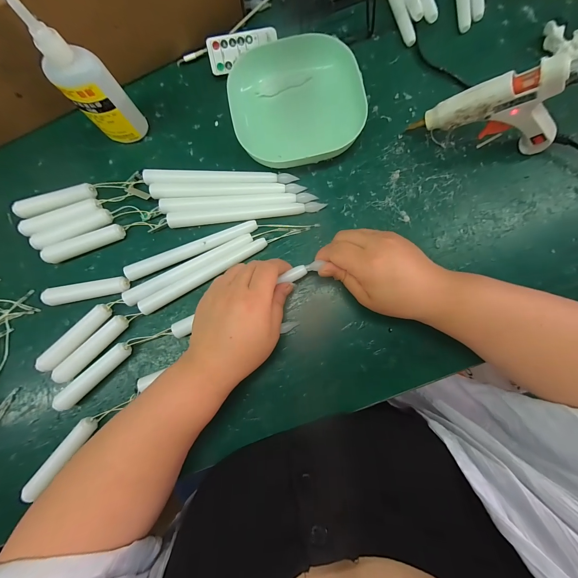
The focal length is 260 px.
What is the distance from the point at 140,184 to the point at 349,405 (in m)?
0.341

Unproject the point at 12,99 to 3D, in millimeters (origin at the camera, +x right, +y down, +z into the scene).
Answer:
(-312, -213, 293)

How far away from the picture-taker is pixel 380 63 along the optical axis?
31.6 cm

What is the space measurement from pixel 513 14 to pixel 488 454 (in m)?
0.491

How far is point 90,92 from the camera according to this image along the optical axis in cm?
25.2

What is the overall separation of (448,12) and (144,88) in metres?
0.389

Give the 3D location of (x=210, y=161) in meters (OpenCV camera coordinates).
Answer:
(-0.095, -0.154, 0.313)

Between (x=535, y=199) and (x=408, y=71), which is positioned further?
(x=408, y=71)

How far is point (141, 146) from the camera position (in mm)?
324

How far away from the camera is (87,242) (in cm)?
29.9

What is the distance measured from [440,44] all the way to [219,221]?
1.120 ft

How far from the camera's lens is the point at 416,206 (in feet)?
0.952

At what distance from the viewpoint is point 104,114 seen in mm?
276

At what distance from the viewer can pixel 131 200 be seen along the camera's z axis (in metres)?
0.305

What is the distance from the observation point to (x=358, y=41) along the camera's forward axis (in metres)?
0.322

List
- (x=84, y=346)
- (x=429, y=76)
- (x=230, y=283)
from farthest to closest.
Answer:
(x=429, y=76) > (x=84, y=346) > (x=230, y=283)

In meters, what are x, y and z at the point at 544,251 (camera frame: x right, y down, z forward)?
(0.272, -0.040, 0.278)

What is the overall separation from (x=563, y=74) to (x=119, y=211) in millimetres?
435

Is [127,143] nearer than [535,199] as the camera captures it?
No

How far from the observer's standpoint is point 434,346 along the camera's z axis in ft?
0.871

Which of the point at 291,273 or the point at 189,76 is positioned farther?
the point at 189,76

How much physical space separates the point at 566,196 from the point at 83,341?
1.801 feet

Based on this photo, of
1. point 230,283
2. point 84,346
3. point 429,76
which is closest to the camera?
point 230,283
